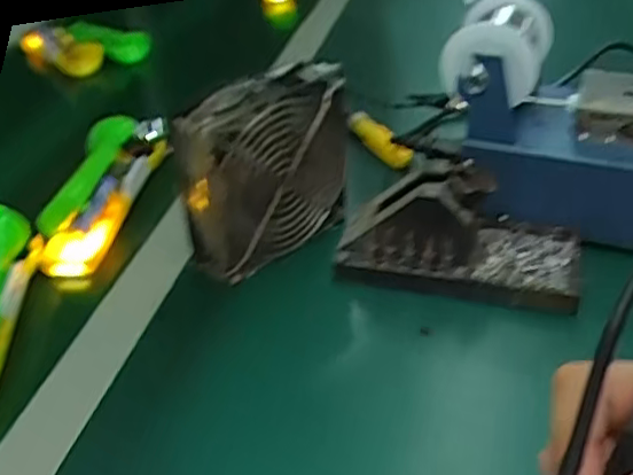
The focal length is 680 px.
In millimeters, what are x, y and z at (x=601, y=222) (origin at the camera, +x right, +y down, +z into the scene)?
(203, -11, 483)

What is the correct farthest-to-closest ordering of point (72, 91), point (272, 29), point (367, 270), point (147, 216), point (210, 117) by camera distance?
point (272, 29) > point (72, 91) > point (147, 216) > point (367, 270) > point (210, 117)

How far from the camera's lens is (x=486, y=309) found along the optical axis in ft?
1.45

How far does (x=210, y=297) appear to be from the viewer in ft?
1.53

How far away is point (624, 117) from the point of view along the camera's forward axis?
18.00 inches

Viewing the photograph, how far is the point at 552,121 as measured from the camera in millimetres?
476

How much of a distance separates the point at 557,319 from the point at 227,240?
22.0 cm

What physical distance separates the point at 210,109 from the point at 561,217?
0.26 meters

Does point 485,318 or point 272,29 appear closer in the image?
point 485,318

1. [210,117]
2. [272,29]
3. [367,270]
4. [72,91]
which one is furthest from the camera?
[272,29]

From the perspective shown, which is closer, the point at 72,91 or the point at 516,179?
the point at 516,179

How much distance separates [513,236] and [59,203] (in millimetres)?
332

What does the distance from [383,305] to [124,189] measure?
24.4 cm

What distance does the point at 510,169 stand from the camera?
471 millimetres

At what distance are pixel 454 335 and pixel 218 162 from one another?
0.18 metres

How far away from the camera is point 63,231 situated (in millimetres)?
516

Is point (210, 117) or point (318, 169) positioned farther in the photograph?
point (318, 169)

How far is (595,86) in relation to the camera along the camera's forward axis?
0.46 meters

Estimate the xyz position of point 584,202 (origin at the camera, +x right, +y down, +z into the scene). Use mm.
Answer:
(186, -24, 471)

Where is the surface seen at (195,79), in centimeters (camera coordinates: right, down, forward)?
(-22.4, -29.2, 125.9)

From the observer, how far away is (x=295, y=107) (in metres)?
0.46

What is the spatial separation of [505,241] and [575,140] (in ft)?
0.27

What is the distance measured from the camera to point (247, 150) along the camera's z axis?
42.4cm
